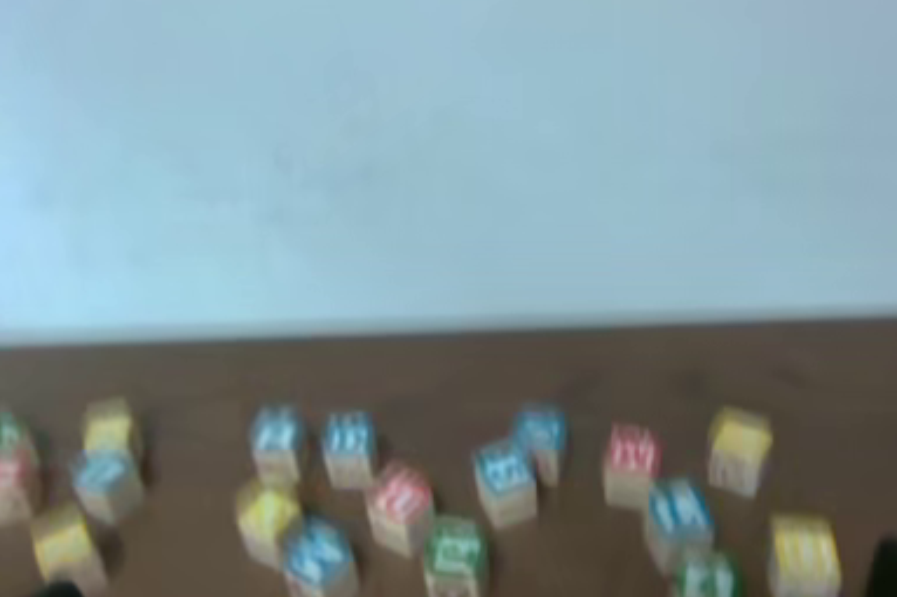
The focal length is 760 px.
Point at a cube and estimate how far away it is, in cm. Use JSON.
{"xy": [802, 558], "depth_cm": 39.7}
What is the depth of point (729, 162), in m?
0.569
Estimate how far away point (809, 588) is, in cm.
39.4
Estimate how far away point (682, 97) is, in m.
0.545
